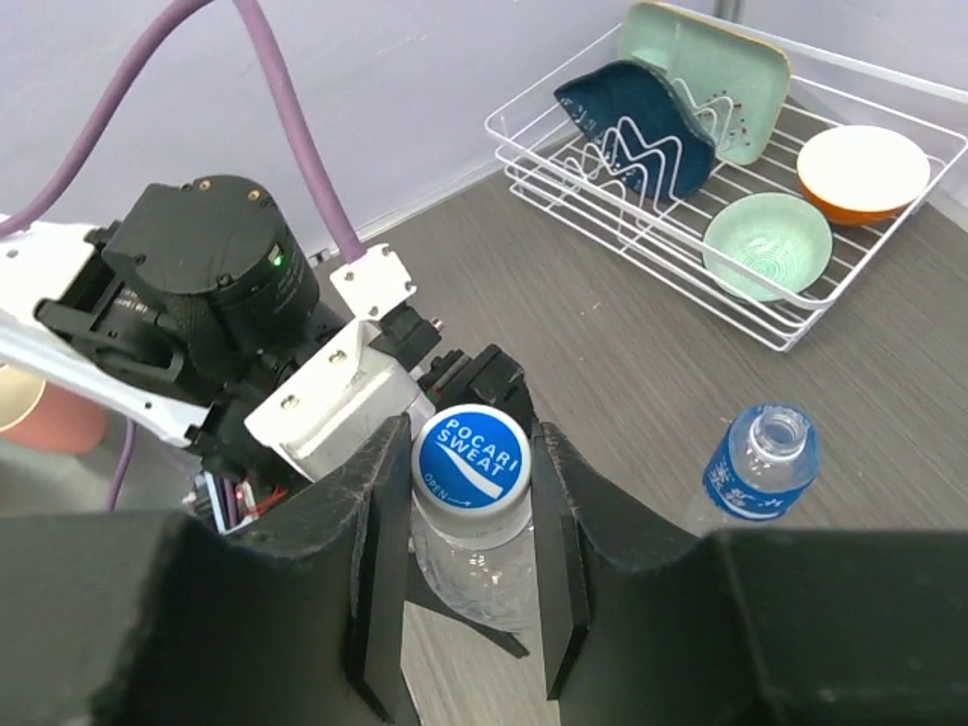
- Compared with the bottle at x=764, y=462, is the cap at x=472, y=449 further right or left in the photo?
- left
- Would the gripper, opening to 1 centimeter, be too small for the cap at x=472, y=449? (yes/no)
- yes
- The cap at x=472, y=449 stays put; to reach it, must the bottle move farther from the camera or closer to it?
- closer
